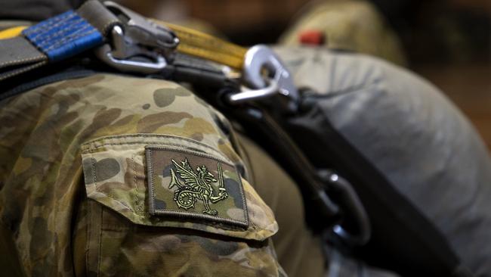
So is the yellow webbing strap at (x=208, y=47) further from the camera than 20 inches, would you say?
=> yes
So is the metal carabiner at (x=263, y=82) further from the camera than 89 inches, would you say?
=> no
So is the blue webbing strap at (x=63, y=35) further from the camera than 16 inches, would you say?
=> yes
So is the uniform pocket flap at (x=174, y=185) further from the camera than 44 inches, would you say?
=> no
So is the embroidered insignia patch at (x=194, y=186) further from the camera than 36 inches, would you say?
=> no
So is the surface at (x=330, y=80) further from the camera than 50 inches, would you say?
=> no
